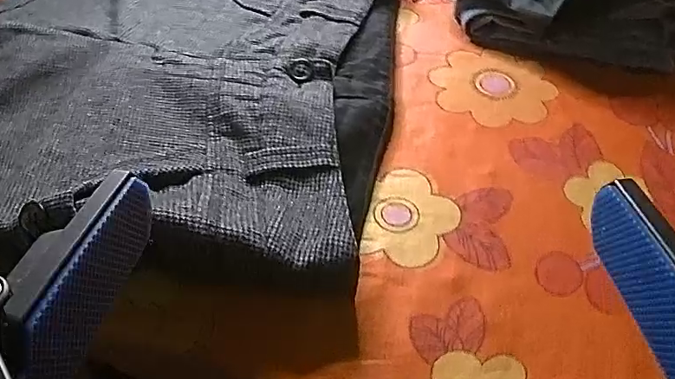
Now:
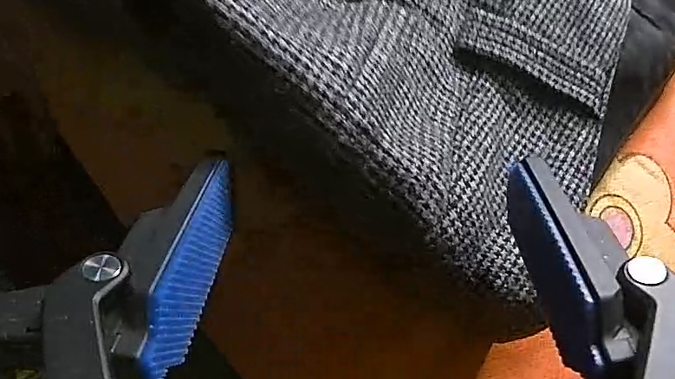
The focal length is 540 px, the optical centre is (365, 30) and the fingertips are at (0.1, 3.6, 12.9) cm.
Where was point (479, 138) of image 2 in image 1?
[274, 208]
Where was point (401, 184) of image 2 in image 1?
[241, 239]
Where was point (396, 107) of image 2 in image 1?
[223, 213]
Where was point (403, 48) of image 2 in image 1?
[216, 189]
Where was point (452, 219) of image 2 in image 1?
[276, 245]
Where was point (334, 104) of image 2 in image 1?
[191, 222]
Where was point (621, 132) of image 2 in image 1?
[370, 165]
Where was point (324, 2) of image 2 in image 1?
[170, 190]
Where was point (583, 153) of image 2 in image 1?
[334, 187]
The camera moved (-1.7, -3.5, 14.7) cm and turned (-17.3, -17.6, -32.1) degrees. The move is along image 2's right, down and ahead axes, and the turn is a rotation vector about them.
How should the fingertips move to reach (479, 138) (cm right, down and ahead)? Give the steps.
Match in image 1: (274, 208)
Lens distortion: small
Without the rotation = (274, 208) rotated by (17.3, 17.6, 32.1) degrees = (402, 18)
Disparity in y = 18 − 138 = -120 px
Pixels from centre = 18 − 30 = -12 px
Depth = (focal length × move down − pixels from centre × move ahead) / disparity = (540 × (-3.5) − (-12) × 14.7) / (-120) = (-1890 − (-176.4)) / (-120) = -1713.6 / (-120) = 14.3 cm
Right of the camera = (x − centre x) × depth / focal length = (479 − 365) × 14.3 / 540 = 3.0 cm
Down from the camera = (y − centre y) × depth / focal length = (138 − 30) × 14.3 / 540 = 2.9 cm
Offset = (right, down, depth) − fingertips = (3.0, 2.9, 14.3) − (0.1, 3.6, 12.9) = (2.9, -0.7, 1.4) cm
Would the fingertips close on that exact spot? maybe
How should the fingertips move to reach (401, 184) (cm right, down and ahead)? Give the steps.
Match in image 1: (241, 239)
Lens distortion: large, but it mostly cancels out here
Without the rotation = (241, 239) rotated by (17.3, 17.6, 32.1) degrees = (363, 24)
Disparity in y = 24 − 184 = -160 px
Pixels from centre = 24 − 30 = -6 px
Depth = (focal length × move down − pixels from centre × move ahead) / disparity = (540 × (-3.5) − (-6) × 14.7) / (-160) = (-1890 − (-88.2)) / (-160) = -1801.8 / (-160) = 11.3 cm
Right of the camera = (x − centre x) × depth / focal length = (401 − 365) × 11.3 / 540 = 0.8 cm
Down from the camera = (y − centre y) × depth / focal length = (184 − 30) × 11.3 / 540 = 3.2 cm
Offset = (right, down, depth) − fingertips = (0.8, 3.2, 11.3) − (0.1, 3.6, 12.9) = (0.7, -0.4, -1.6) cm
Would the fingertips close on that exact spot? yes
